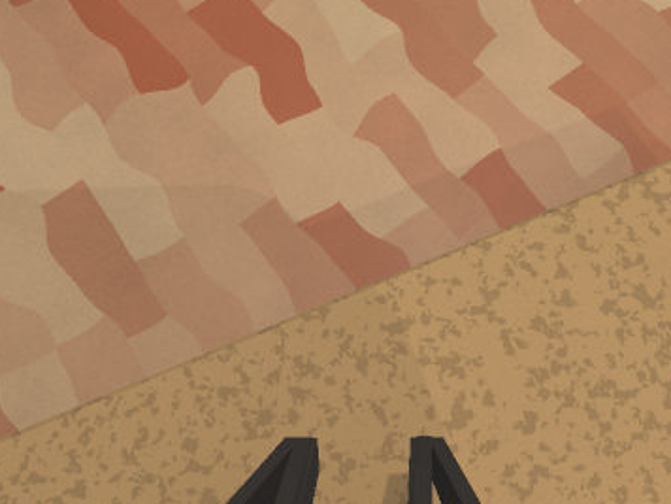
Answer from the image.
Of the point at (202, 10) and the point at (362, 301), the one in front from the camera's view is the point at (362, 301).
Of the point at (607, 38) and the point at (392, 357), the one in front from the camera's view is the point at (392, 357).
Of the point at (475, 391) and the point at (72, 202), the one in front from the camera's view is the point at (475, 391).
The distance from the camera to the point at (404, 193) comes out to 15.2 centimeters.
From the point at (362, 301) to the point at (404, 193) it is 3.5 centimeters.
